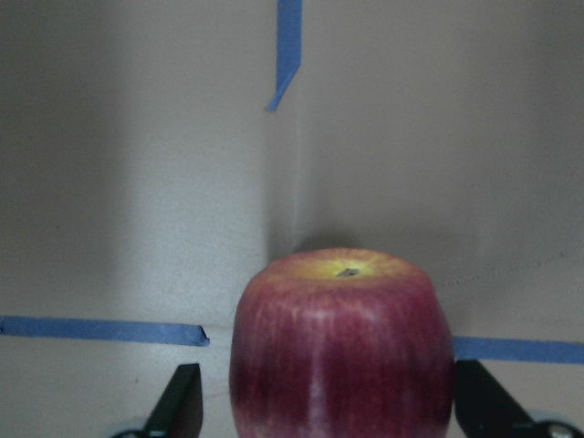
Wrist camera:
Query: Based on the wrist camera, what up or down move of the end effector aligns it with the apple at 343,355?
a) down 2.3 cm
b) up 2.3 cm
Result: b
